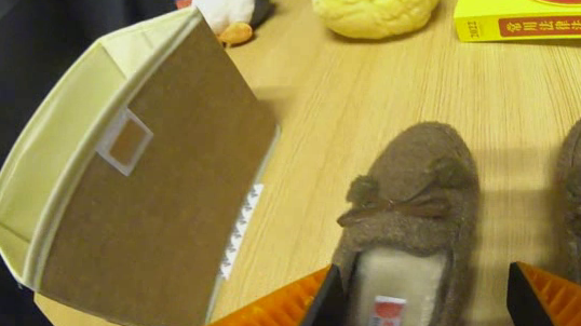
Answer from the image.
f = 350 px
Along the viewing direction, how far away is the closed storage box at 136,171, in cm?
About 23.0 centimetres.
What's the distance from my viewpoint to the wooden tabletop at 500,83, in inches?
About 11.6 inches.
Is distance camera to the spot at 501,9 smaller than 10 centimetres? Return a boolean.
False
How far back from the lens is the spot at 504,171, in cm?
About 24.7 centimetres.
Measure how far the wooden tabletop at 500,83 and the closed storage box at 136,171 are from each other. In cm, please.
About 33.2 centimetres.
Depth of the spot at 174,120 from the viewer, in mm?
About 258 millimetres.
